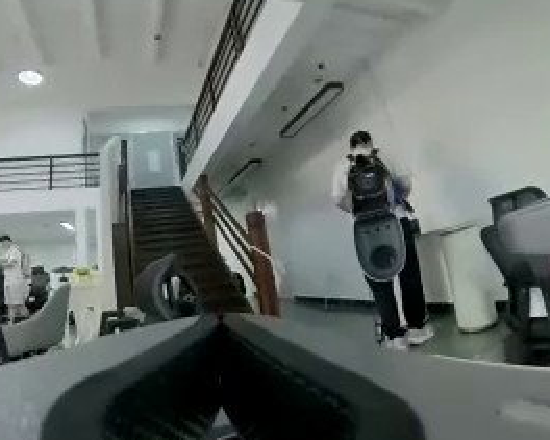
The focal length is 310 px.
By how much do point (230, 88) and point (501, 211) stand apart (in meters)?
2.816

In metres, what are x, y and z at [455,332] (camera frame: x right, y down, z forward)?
(1.332, 0.850, 2.239)

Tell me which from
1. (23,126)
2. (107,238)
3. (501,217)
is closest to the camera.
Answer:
(501,217)

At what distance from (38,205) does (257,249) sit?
150.07 inches

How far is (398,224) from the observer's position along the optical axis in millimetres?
2216

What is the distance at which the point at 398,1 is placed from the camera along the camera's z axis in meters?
1.953

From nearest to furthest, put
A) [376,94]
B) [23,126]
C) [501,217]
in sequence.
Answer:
[501,217] < [376,94] < [23,126]

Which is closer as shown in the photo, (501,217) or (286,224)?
(501,217)

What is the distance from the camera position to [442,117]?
98.80 inches

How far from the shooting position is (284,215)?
17.456 feet

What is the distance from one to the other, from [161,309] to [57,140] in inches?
222.74

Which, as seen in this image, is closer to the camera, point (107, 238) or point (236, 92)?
point (107, 238)

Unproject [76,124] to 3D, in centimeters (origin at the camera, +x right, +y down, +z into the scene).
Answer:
(-369.2, -171.8, 488.8)

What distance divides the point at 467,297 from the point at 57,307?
245.8 centimetres

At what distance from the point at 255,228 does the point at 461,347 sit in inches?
81.08

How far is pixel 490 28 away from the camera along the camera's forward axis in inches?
74.85

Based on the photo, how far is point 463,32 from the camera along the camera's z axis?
209.6 centimetres

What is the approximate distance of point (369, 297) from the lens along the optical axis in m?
3.773

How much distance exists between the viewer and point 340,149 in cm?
378.1

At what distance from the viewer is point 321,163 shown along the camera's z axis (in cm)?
417.7

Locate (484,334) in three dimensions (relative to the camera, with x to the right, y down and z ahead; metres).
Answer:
(1.430, 0.808, 2.017)

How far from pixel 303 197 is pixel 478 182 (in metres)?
2.659

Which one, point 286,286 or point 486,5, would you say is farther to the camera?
point 286,286
